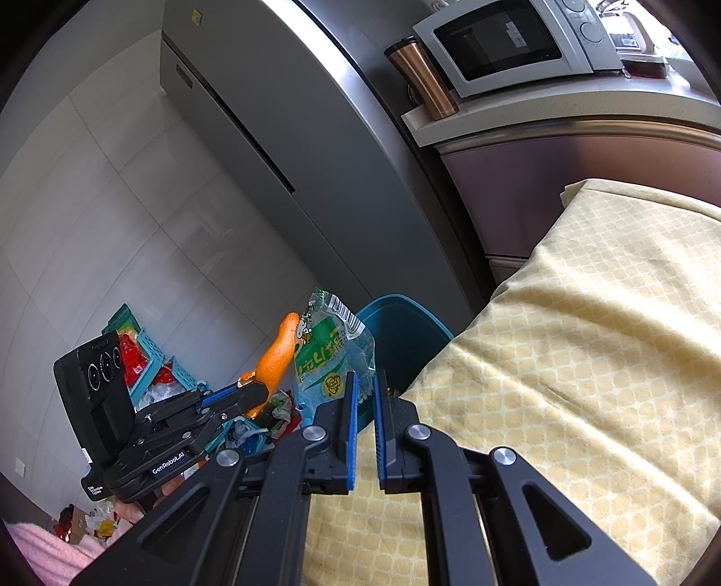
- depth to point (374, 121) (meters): 0.478
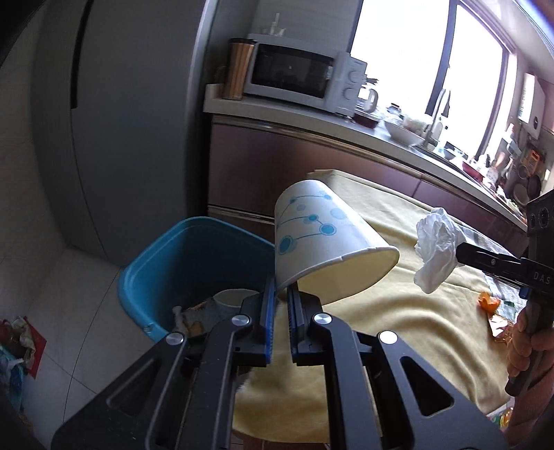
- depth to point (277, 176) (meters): 0.666
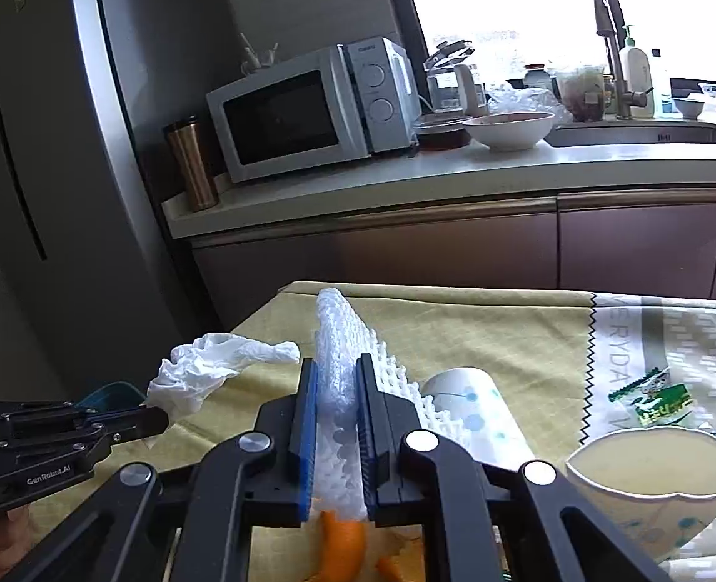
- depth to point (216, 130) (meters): 0.845
